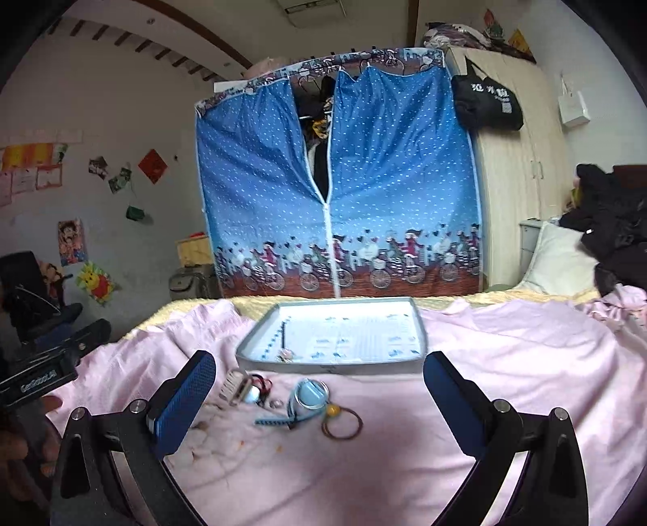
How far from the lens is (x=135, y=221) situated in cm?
189.7

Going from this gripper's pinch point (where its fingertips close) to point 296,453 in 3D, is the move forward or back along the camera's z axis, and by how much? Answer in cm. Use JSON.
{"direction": "forward", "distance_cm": 9.9}

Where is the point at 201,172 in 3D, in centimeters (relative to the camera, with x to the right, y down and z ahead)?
(-73.6, -68.7, 132.5)

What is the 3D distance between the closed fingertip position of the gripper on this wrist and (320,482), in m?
0.18

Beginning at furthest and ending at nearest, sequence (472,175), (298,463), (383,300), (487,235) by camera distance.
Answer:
(487,235), (472,175), (383,300), (298,463)

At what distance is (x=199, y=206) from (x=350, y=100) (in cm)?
236.3

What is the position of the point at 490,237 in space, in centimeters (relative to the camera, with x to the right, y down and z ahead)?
(89.6, -23.3, 106.5)

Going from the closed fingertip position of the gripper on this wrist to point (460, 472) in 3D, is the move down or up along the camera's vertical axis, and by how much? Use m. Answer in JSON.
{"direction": "down", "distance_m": 0.157}

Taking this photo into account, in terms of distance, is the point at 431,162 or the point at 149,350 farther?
the point at 431,162

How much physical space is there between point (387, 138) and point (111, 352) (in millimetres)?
1327

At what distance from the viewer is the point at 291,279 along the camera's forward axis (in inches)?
52.54

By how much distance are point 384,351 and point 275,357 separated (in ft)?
0.69

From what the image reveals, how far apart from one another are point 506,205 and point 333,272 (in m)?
1.01

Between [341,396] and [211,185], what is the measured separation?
141.6 cm

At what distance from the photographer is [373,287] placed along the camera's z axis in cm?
122.5

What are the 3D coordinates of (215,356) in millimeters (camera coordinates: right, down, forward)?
(-205, 147, 445)

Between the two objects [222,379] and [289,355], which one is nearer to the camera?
[222,379]

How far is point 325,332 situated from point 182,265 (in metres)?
1.62

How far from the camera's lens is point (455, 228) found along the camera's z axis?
105.0 centimetres

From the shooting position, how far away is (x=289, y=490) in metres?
0.18

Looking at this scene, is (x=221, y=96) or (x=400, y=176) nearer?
(x=400, y=176)

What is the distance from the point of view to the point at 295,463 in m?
0.21

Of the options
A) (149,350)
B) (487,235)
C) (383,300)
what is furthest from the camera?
(487,235)

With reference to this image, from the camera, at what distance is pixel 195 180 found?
2.62 meters

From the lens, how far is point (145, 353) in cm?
43.5

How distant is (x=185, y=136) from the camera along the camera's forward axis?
95.68 inches

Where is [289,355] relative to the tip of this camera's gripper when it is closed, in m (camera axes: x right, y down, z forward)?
(-0.059, 0.105, 0.334)
